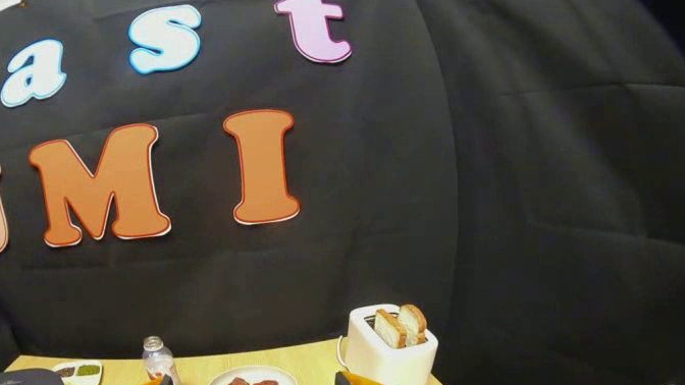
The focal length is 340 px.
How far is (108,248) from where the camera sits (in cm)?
63.2

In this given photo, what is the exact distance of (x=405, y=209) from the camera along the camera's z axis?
89.7 cm

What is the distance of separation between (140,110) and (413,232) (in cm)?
80.5

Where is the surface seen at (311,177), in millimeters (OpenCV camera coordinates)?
(-75, -41, 800)

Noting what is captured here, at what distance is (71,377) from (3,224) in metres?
0.528

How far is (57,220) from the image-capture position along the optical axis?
575 mm

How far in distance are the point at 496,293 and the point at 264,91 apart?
0.855 meters

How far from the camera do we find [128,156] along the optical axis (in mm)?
637

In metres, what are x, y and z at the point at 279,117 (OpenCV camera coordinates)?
(-0.143, -0.209, 0.765)

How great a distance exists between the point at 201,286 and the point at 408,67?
2.953ft

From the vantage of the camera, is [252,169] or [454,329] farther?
[454,329]

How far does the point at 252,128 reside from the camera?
0.743 metres

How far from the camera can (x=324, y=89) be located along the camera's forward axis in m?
0.802

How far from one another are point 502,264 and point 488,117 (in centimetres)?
44.3

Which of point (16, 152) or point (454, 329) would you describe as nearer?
point (16, 152)

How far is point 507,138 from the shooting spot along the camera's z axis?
0.788 meters

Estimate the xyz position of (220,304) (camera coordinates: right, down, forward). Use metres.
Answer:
(-0.302, 0.323, 0.738)

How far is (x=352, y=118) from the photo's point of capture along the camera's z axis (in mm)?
829

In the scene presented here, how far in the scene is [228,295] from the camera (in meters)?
0.744

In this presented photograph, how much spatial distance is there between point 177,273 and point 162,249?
8.1 cm

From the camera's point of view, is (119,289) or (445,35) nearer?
(119,289)
